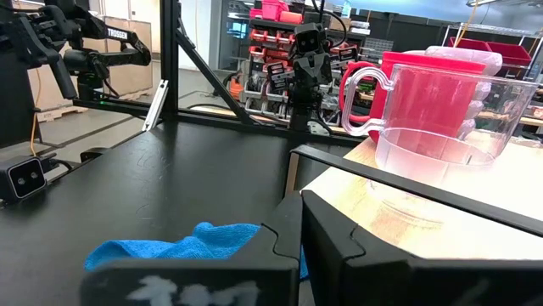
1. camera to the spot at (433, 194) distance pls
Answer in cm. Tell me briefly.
11.7 cm.
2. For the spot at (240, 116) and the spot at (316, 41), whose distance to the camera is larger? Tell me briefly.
Looks like the spot at (240, 116).
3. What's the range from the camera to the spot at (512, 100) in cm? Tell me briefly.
About 13.8 cm.
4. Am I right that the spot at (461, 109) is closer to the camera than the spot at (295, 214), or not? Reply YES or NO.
NO
